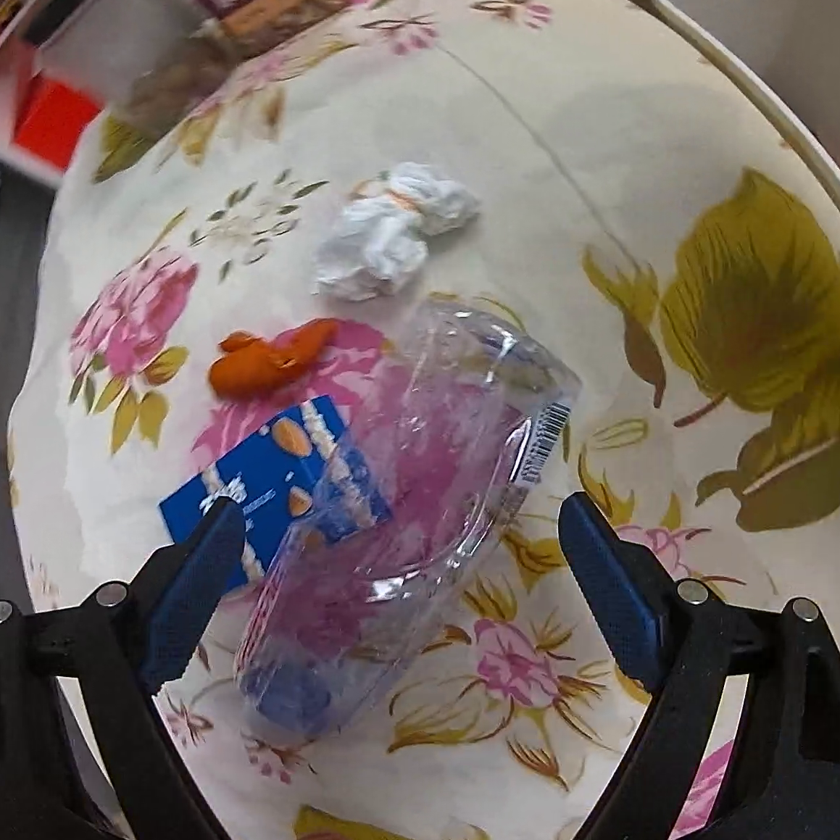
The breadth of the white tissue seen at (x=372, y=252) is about 3.4 centimeters.
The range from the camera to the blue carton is 16.8 centimeters.
